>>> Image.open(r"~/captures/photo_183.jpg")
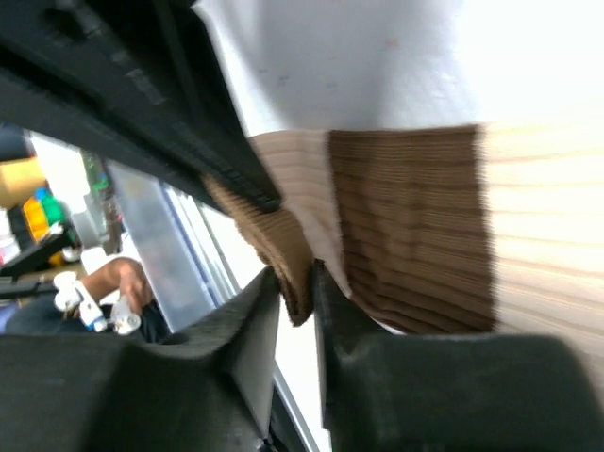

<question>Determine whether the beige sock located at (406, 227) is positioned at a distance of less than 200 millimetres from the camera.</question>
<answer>Yes.</answer>
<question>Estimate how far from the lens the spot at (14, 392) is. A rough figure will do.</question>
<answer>The depth is 31 millimetres.</answer>
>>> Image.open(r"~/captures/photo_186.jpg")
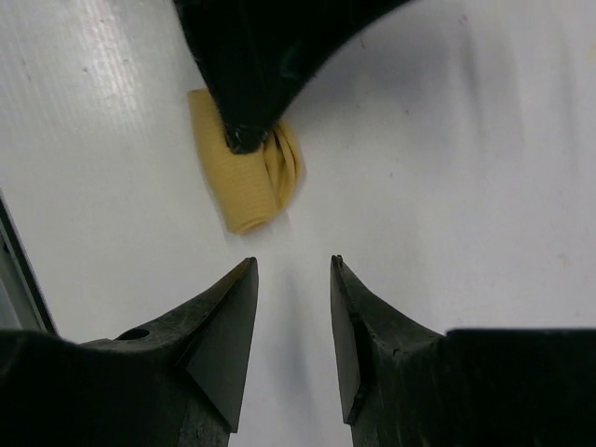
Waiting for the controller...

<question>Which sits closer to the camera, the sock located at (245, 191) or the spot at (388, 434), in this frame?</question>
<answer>The spot at (388, 434) is closer to the camera.</answer>
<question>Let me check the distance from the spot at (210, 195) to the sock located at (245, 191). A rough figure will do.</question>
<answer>roughly 32 millimetres</answer>
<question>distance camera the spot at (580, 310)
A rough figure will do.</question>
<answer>I'd estimate 273 millimetres.</answer>
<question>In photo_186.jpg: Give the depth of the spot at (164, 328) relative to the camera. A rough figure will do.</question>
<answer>Its depth is about 80 millimetres.</answer>
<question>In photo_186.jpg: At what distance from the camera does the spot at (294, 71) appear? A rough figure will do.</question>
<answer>Close to 159 millimetres.</answer>
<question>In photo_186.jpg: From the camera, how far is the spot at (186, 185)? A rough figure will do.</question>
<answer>211 millimetres, roughly.</answer>
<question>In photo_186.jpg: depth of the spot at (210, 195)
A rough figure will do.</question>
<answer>Around 214 millimetres.</answer>
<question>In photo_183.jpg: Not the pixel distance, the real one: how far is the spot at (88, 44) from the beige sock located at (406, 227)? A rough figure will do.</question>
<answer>Roughly 102 millimetres in a straight line.</answer>
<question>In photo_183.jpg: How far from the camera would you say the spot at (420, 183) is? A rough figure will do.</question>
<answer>Roughly 112 millimetres.</answer>
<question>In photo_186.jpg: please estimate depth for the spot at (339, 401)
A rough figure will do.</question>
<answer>The spot at (339, 401) sits about 251 millimetres away.</answer>
